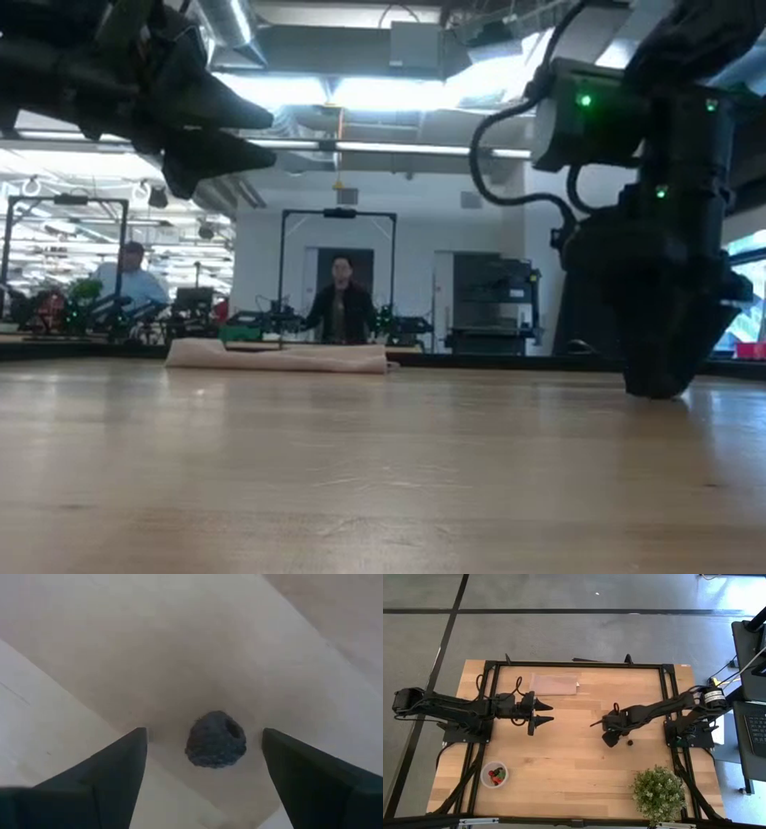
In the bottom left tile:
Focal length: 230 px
What's the z-distance of the dark berry at (x=216, y=742) from the camera? No need to be exact.
10 cm.

